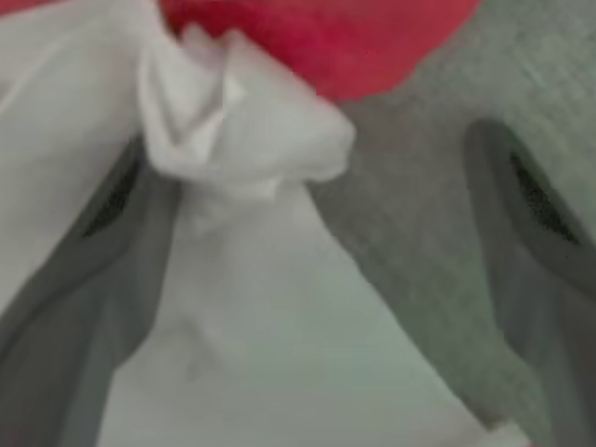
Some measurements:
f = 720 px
The surface at (43,440) sits 6.9 centimetres from the camera.
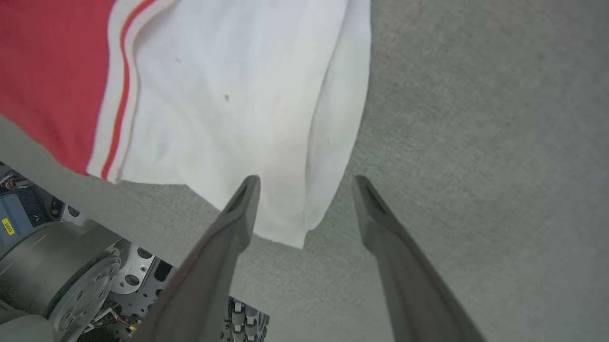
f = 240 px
The surface at (138,214) sits 15.0 centimetres from the camera.
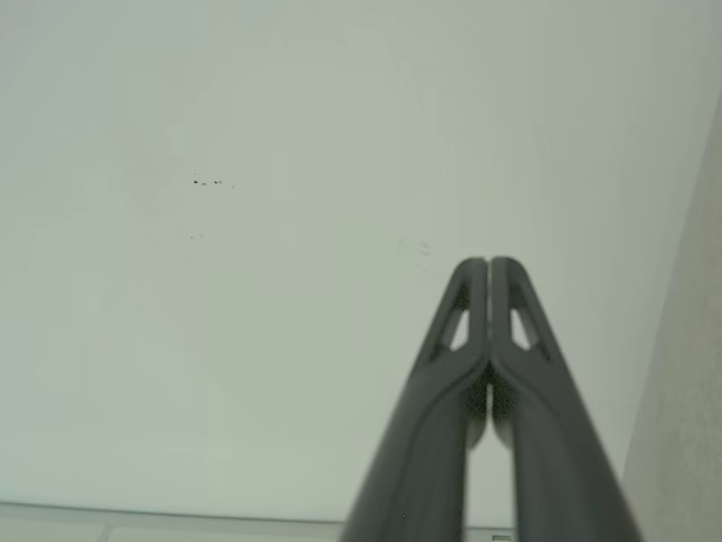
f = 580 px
The surface at (343,92) sits 60.4 centimetres from the camera.
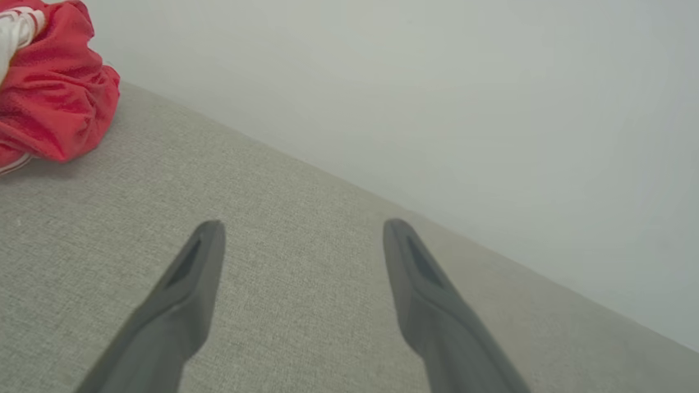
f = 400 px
The surface at (453,153) sits 62.7 centimetres from the camera.
